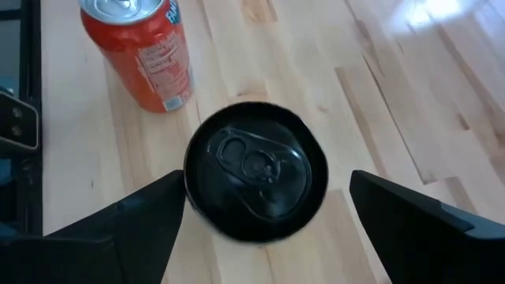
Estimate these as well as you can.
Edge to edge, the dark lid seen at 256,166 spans 5 cm.
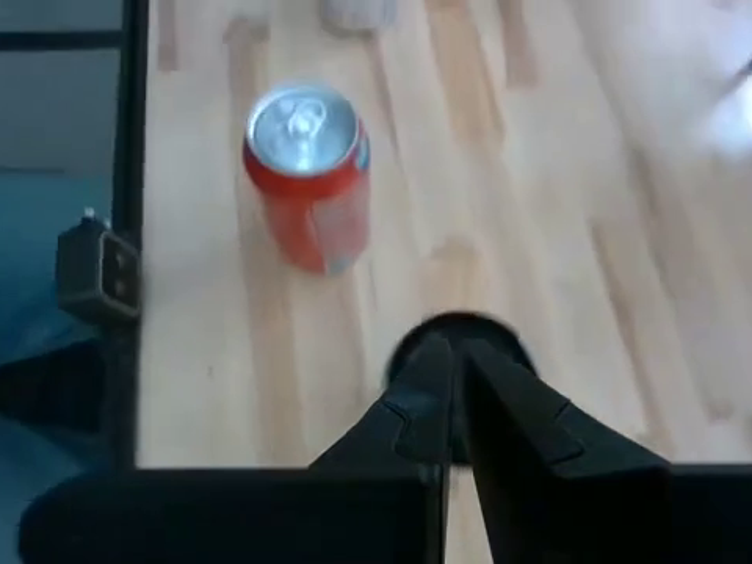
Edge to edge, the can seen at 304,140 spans 6 cm.
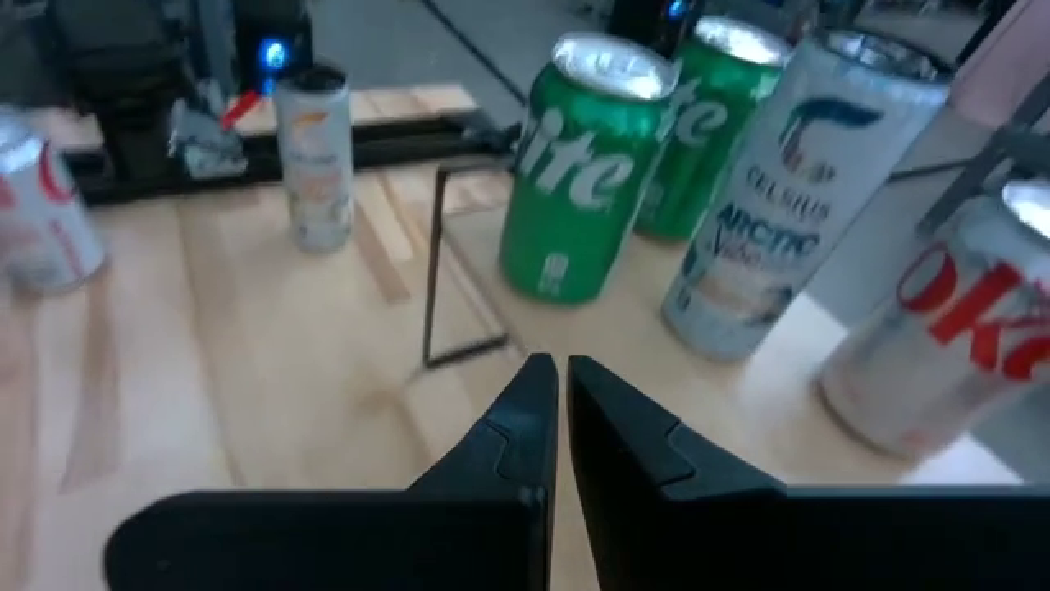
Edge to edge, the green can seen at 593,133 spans 6 cm.
